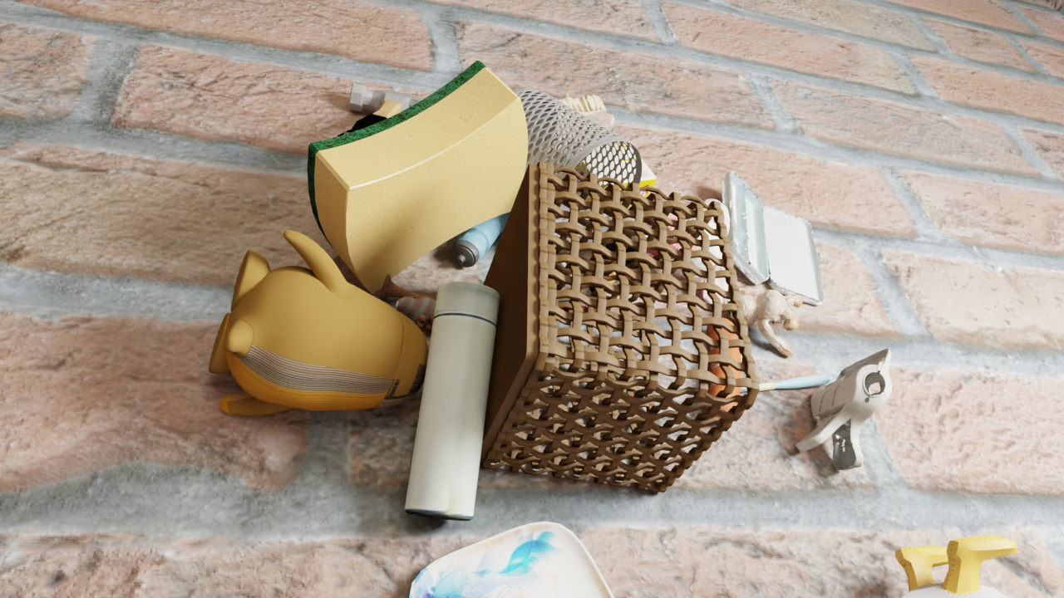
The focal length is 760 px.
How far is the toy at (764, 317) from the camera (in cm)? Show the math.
Edge pixels: (780, 292), (780, 354)
Real size across the line of sight ≈ 8.5 cm
Size in pixels = 354 - 292 = 62 px
Distance = focal length × real size / size in pixels = 760 × 8.5 / 62 = 104.2 cm
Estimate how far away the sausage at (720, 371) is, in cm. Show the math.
Edge pixels: (724, 318), (728, 411)
Real size across the line of sight ≈ 11.8 cm
Size in pixels = √((728 - 724)² + (411 - 318)²) = 93 px
Distance = focal length × real size / size in pixels = 760 × 11.8 / 93 = 96.4 cm
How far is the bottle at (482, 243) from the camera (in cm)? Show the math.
Edge pixels: (455, 263), (507, 213)
Real size across the line of sight ≈ 9.4 cm
Size in pixels = √((507 - 455)² + (263 - 213)²) = 72 px
Distance = focal length × real size / size in pixels = 760 × 9.4 / 72 = 99.2 cm
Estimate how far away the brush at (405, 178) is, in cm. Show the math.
Edge pixels: (318, 225), (526, 122)
Real size across the line of sight ≈ 26.8 cm
Size in pixels = √((526 - 318)² + (225 - 122)²) = 232 px
Distance = focal length × real size / size in pixels = 760 × 26.8 / 232 = 87.8 cm
